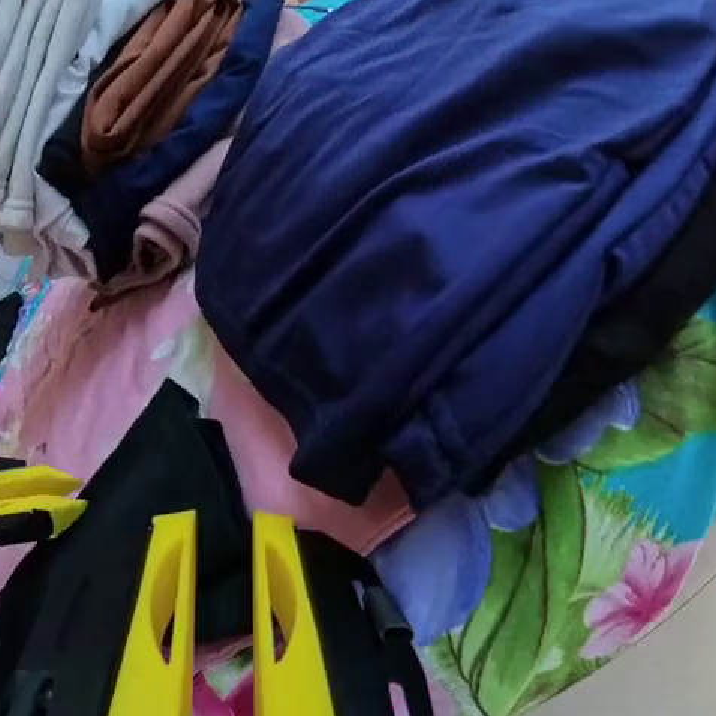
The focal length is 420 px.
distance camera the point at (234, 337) ~225 millimeters
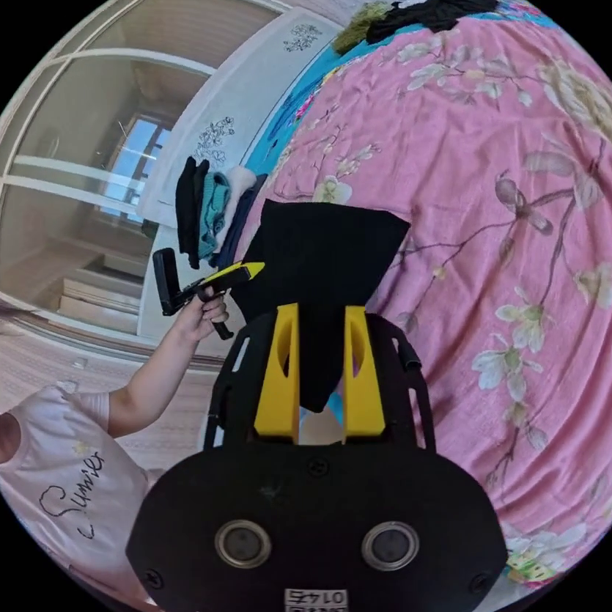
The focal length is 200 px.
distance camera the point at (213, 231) ~581 millimeters
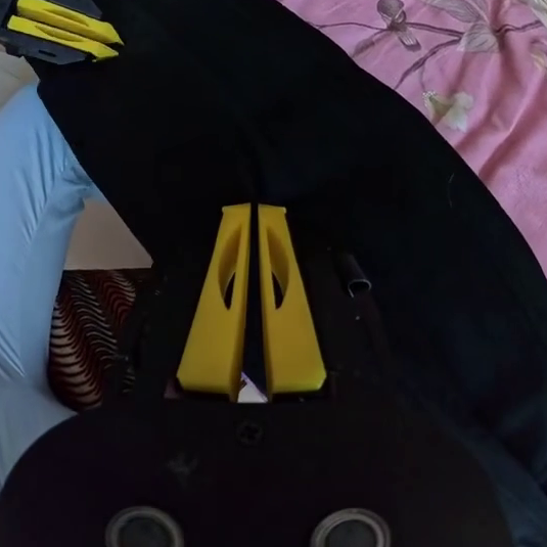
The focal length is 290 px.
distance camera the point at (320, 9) ~163 millimeters
